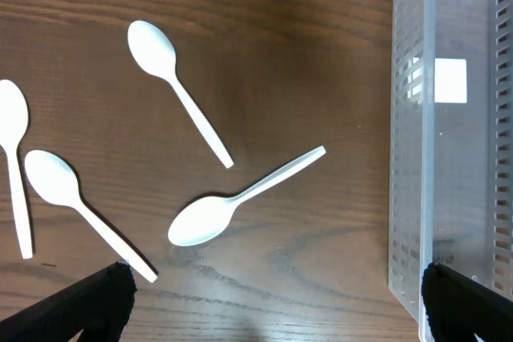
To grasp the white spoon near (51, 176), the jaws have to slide left.
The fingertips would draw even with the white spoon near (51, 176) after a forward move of 186 millimetres.
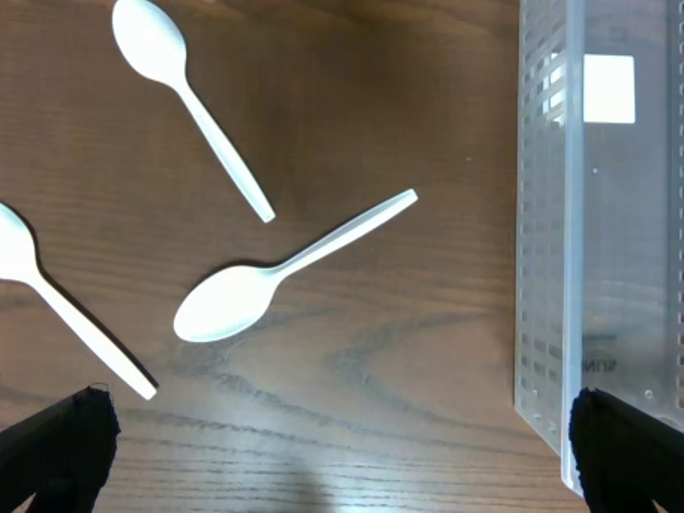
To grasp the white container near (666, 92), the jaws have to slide right.
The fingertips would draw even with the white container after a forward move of 264 millimetres.
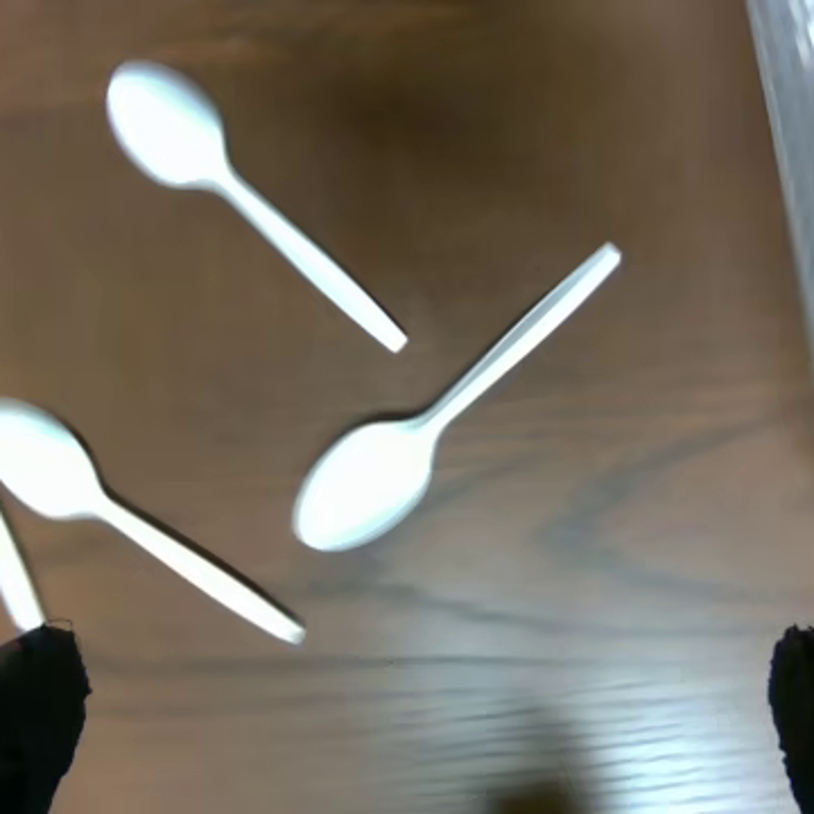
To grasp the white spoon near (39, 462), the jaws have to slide left.
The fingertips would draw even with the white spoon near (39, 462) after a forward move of 207 millimetres.
